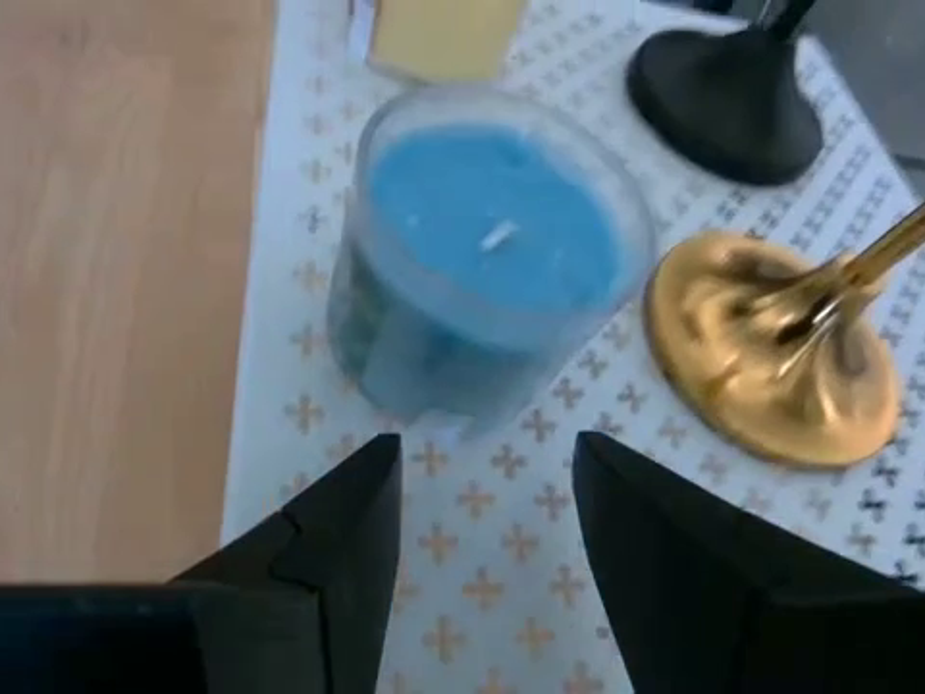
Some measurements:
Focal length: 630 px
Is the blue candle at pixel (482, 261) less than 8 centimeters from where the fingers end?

Yes.

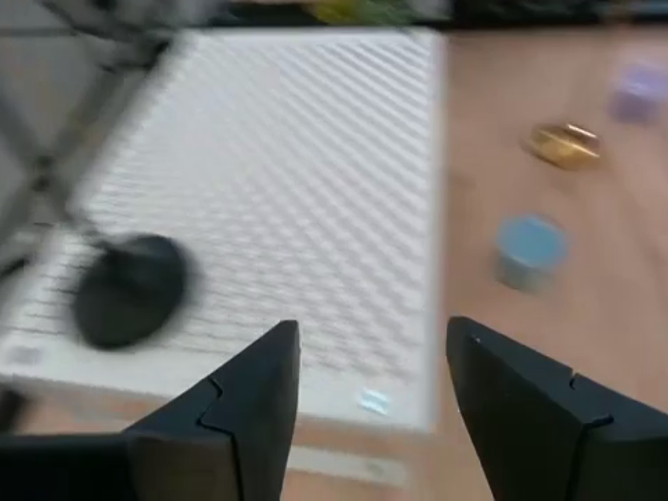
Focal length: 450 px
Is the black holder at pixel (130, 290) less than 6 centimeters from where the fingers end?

No.

